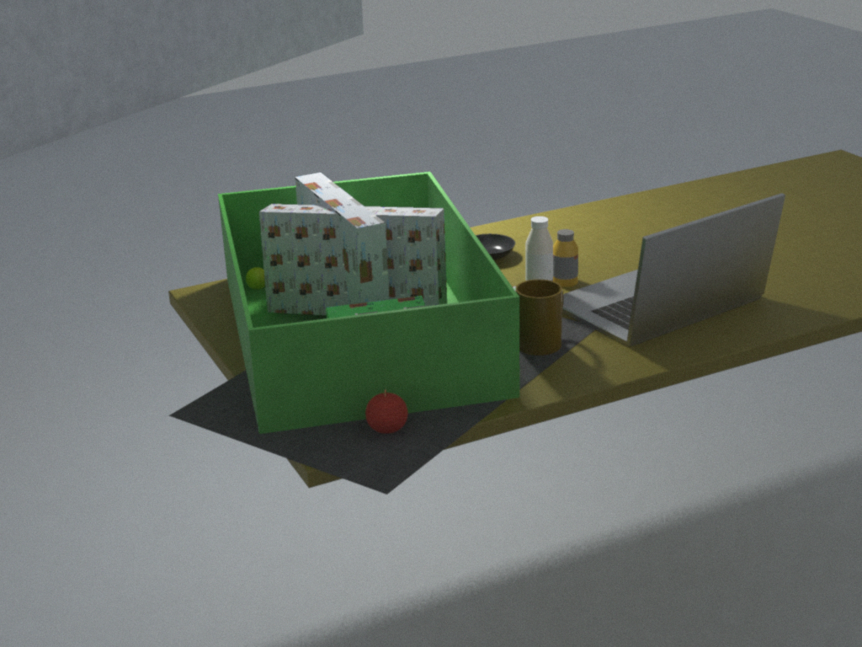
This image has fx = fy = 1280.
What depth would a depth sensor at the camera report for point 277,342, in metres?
1.83
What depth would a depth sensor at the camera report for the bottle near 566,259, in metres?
2.31
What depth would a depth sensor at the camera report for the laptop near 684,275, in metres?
2.10
